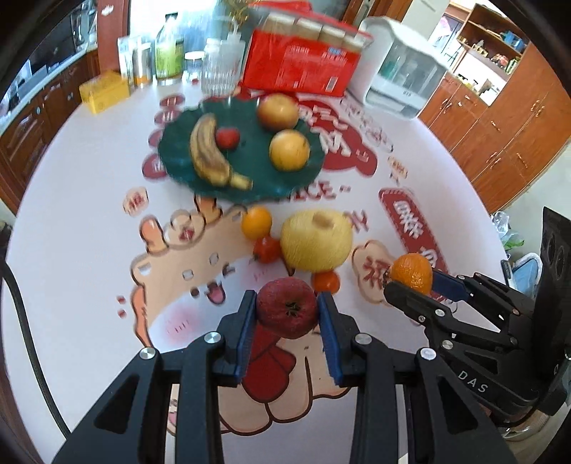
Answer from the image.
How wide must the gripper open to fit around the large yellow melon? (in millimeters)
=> Roughly 70 millimeters.
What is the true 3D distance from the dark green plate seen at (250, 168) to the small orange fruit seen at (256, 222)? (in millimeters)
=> Roughly 99 millimeters.
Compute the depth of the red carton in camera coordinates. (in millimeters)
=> Roughly 358 millimeters.
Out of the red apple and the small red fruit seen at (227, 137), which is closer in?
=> The red apple.
